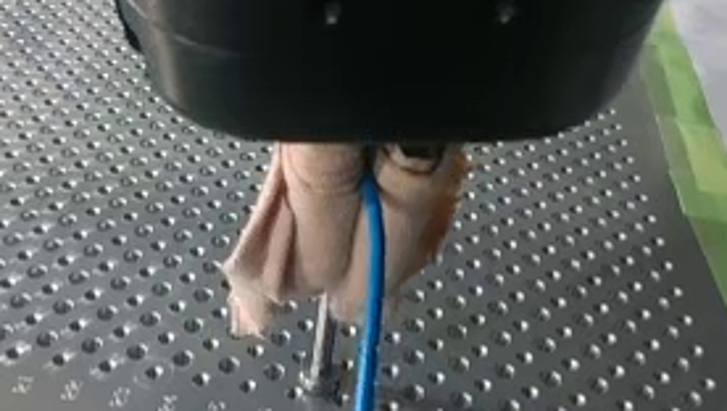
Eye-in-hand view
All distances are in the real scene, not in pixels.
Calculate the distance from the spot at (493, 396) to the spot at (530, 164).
Somewhere around 19.0 cm.
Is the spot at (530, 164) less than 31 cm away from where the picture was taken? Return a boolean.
False
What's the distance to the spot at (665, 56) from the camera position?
Looks like 64.3 cm.
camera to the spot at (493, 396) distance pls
Somewhere near 34.6 cm.
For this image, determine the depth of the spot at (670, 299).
41.1 cm or so.
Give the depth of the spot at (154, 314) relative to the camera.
That's 35.8 cm.
